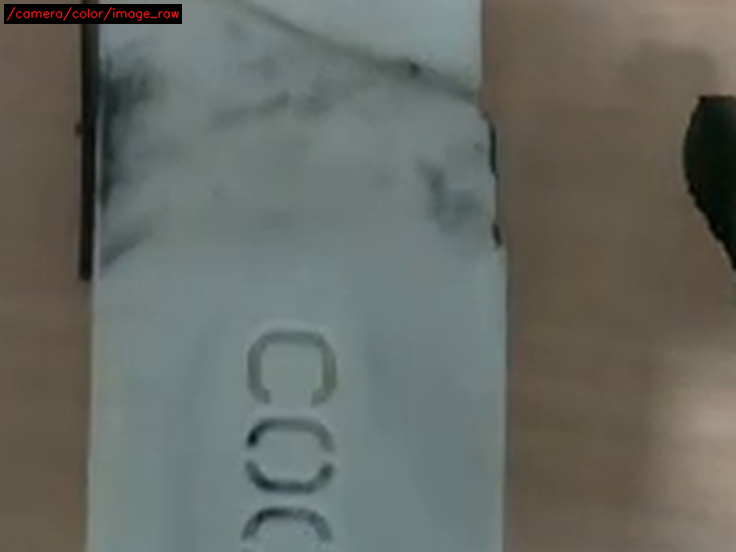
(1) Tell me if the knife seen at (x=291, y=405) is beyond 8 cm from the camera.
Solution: yes
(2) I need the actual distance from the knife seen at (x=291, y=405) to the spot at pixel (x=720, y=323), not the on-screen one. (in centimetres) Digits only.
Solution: 6.2
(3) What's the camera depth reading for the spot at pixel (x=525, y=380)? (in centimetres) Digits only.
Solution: 15.5
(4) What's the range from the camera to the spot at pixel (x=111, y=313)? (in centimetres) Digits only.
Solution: 12.9
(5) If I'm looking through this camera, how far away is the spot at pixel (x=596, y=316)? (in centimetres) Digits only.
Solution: 15.7
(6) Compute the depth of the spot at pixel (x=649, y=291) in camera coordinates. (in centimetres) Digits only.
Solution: 15.9
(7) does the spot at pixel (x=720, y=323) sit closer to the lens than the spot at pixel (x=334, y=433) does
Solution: no
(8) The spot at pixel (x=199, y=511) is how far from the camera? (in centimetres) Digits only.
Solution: 12.9
